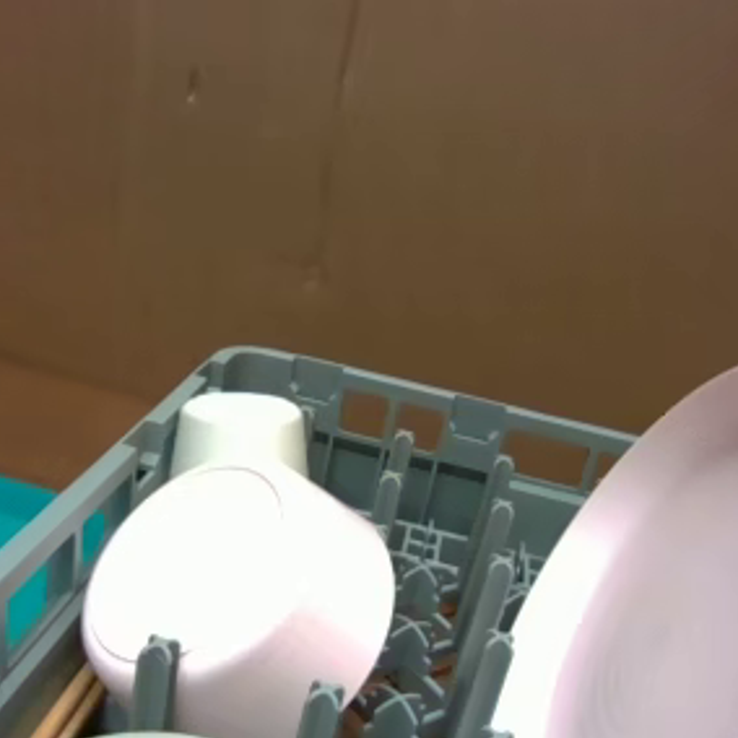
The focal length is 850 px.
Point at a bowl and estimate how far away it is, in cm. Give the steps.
Position in the image: (242, 567)
Endpoints: (175, 704), (319, 487)
Size in the image = sqrt((319 - 175)^2 + (704 - 487)^2) = 260 px
Real size ≈ 9.6 cm
Distance from the camera = focal length * real size / size in the image = 850 * 9.6 / 260 = 31.4 cm
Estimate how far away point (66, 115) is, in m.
0.60
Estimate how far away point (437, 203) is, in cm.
56.0
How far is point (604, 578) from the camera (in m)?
0.37
